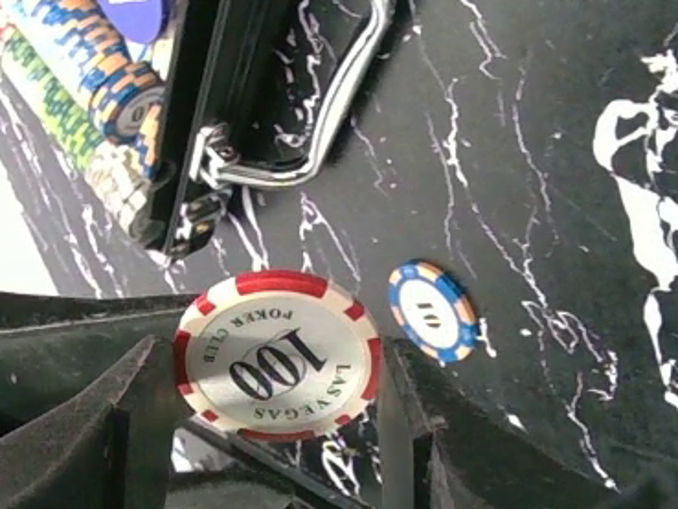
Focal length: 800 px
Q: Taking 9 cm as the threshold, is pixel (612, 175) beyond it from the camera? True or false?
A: true
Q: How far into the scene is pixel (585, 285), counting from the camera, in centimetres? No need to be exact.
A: 23 cm
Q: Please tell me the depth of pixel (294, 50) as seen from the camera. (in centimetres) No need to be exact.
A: 28 cm
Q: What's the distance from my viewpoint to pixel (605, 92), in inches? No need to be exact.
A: 8 in
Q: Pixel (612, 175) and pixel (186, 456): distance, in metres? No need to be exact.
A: 0.45 m
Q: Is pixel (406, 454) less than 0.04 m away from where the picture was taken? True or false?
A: false
